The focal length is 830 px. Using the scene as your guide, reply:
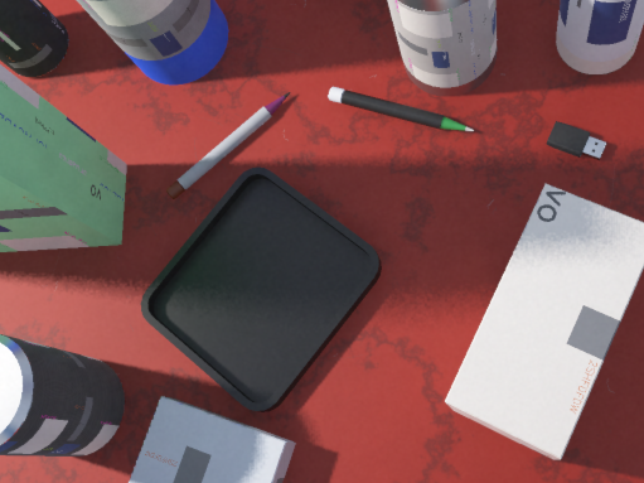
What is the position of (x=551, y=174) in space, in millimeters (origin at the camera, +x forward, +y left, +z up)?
(541, -152, 44)

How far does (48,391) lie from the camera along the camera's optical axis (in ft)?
1.53

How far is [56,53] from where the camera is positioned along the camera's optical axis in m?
0.63

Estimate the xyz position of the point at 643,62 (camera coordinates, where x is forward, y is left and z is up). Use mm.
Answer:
(547, -216, 120)

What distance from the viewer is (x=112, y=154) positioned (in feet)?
1.93

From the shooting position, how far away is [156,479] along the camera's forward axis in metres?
0.52

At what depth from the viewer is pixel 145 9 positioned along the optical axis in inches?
20.60

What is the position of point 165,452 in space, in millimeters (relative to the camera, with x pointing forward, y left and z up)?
(522, 98, -132)

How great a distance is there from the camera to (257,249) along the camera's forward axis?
0.57 meters

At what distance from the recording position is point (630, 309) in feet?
1.67

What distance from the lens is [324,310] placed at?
21.55 inches

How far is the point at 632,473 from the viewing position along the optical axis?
0.48 metres
